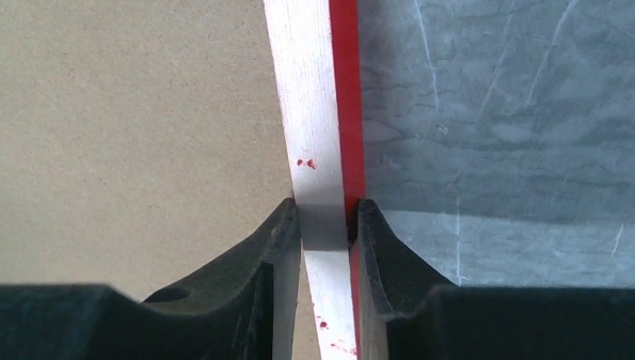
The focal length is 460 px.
Quick check: how far is the spot at pixel (133, 200) from the spot at pixel (247, 213)?
(A) 2.9cm
(B) 5.5cm
Answer: B
What's the distance between the spot at pixel (223, 110) and the spot at pixel (196, 114)?
Answer: 1.1cm.
What's the camera depth reading for the spot at pixel (247, 213)?
(A) 2.3cm
(B) 9.1cm
(C) 18.0cm
(D) 4.6cm
Answer: C
Relative to the camera, is the spot at pixel (223, 110) nearer than the spot at pixel (4, 134)?
(A) Yes
(B) No
Answer: A
Find the depth of the spot at pixel (385, 65).
(A) 12.2cm
(B) 8.4cm
(C) 5.8cm
Answer: A
Does the spot at pixel (196, 114) or the spot at pixel (133, 200) sit farther from the camera?
(A) the spot at pixel (196, 114)
(B) the spot at pixel (133, 200)
Answer: B
What's the range from the camera to the spot at pixel (108, 21)?
(A) 8.7cm
(B) 14.5cm
(C) 24.1cm
(D) 40.1cm
Answer: B
